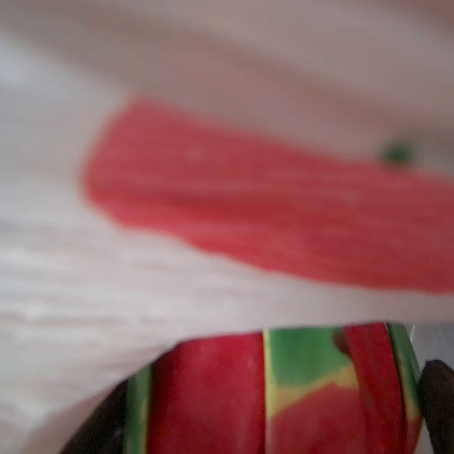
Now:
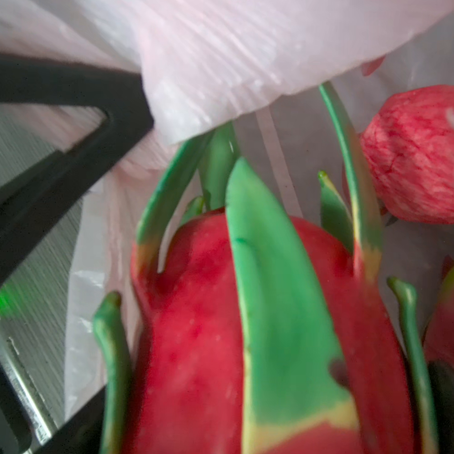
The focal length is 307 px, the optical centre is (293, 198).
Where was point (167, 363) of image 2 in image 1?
moved
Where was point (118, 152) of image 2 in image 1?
moved
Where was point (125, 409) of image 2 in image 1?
on the gripper
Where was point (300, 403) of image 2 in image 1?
moved
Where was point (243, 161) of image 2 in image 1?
moved
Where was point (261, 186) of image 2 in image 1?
moved
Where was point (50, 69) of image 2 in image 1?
moved
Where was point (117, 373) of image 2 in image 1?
moved
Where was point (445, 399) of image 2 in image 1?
on the gripper
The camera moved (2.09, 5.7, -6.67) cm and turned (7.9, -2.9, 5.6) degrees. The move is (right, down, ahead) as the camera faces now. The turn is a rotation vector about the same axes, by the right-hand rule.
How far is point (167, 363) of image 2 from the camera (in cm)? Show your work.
In image 1: it moved, so can't triangulate
Estimated depth ~ 6.4 cm
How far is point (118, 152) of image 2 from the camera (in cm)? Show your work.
In image 1: it moved, so can't triangulate
Estimated depth ~ 9.1 cm
